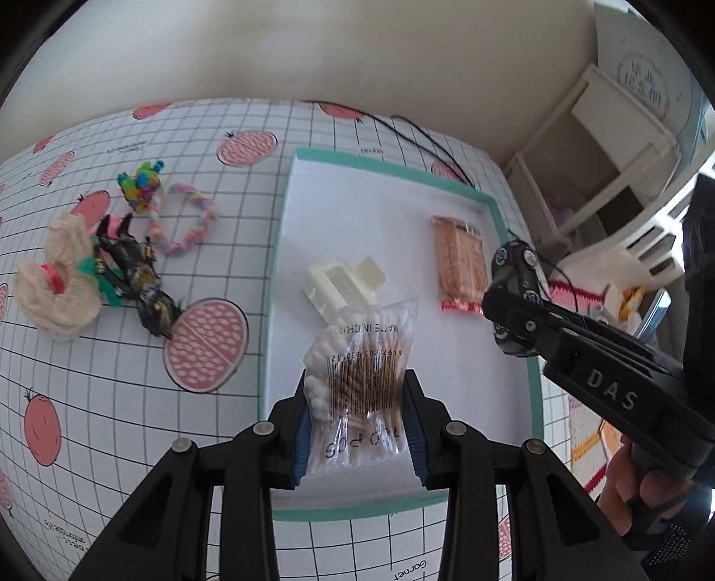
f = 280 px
Q: How far does the camera sit from the orange snack packet at (460, 263)?
A: ~228 mm.
Q: Would you say the surface at (253, 139) is behind the car at (516, 268), depth-wise, from the camera's view? Answer yes or no.
A: Yes.
Q: Range to the bright beaded charm at (140, 181)?
A: ~159 mm.
Q: Could you estimate how far the surface at (369, 536) is from the camera?
A: ~152 mm.
